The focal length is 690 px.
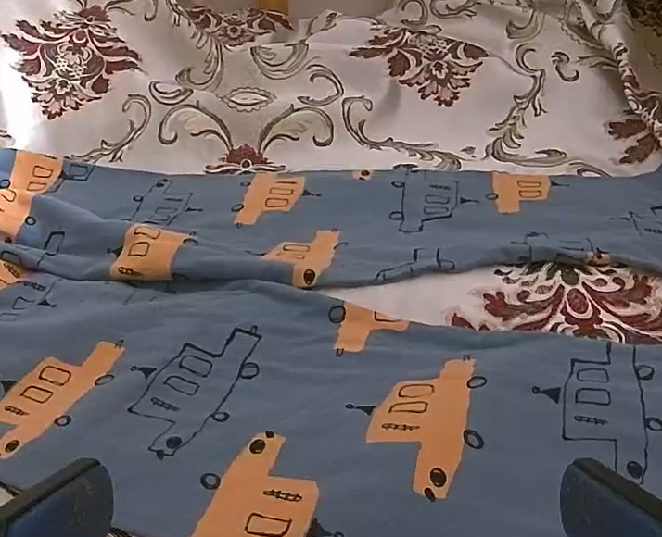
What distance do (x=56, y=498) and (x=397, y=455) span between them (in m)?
0.183

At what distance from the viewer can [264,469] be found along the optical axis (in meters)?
0.266

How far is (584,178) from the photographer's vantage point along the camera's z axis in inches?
19.89

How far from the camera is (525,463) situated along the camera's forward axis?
0.260m

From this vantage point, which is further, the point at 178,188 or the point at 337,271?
the point at 178,188

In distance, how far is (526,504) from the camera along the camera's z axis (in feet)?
0.790

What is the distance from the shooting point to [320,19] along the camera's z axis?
842mm

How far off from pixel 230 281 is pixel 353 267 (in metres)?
0.072

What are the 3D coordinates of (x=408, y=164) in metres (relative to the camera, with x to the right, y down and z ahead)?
(0.065, -0.089, 0.582)

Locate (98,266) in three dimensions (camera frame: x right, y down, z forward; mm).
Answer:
(-144, -2, 413)

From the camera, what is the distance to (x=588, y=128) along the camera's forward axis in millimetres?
570

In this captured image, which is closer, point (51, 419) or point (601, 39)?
point (51, 419)

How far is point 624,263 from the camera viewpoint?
0.381 meters

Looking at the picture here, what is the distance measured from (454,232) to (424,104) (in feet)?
0.789

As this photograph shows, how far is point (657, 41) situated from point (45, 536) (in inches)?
29.70

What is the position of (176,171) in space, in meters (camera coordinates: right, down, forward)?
(-0.136, -0.086, 0.597)

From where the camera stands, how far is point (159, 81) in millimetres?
701

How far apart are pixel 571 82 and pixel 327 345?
41.1 centimetres

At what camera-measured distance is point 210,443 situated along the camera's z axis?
0.926ft

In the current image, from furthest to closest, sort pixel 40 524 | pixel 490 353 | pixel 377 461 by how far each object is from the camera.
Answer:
1. pixel 490 353
2. pixel 377 461
3. pixel 40 524

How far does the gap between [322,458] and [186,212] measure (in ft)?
0.913

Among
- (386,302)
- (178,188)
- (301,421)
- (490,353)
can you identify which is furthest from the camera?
(178,188)

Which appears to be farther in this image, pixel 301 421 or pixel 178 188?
pixel 178 188
